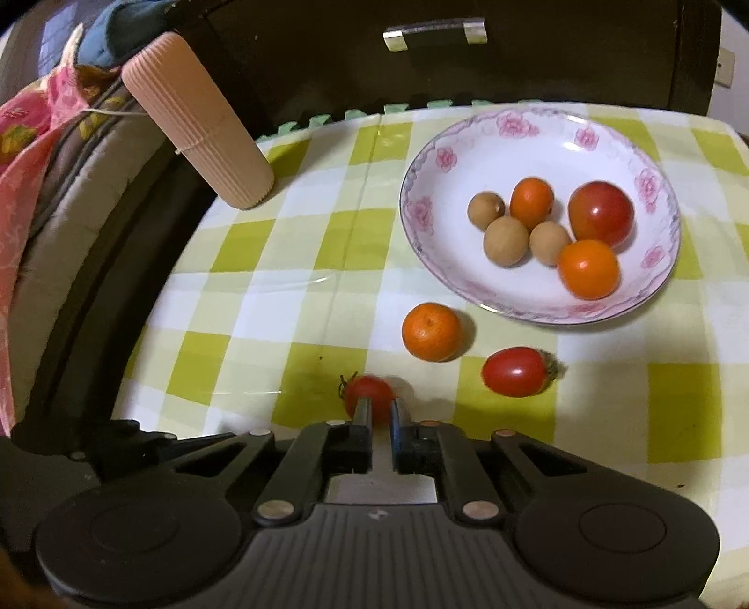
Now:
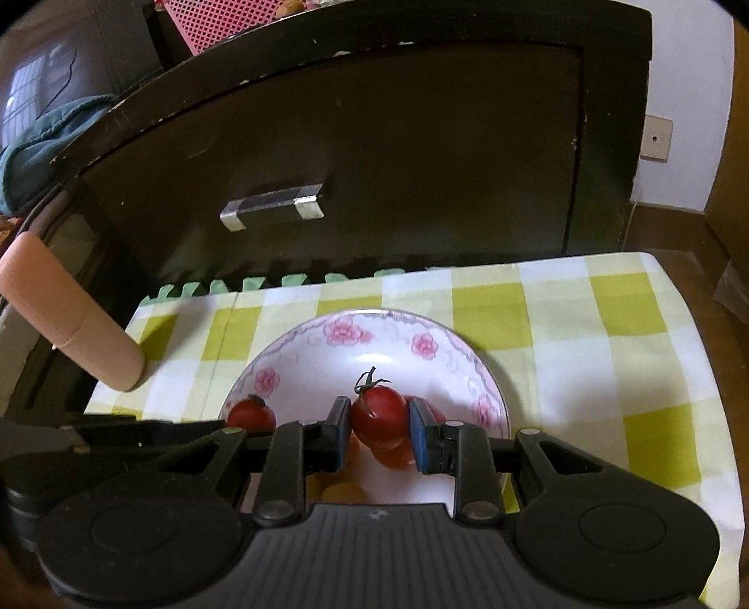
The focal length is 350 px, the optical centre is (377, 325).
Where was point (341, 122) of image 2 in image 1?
out of view
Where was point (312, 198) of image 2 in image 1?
[480, 24]
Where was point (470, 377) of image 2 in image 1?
[629, 160]
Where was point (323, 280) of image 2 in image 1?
[470, 104]
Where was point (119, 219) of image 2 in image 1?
[246, 56]
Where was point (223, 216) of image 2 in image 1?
[386, 36]
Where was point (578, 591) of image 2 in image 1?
on the gripper
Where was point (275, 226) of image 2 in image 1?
[430, 52]
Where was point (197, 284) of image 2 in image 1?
[327, 116]
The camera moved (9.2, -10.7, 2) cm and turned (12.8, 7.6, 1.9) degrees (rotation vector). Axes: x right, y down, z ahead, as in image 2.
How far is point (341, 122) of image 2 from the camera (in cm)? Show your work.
In image 1: out of view, so can't triangulate
Depth ≈ 19.9 cm
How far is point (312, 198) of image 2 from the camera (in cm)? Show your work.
In image 1: (480, 24)
Lens distortion: too large to triangulate
Depth ≈ 23.2 cm
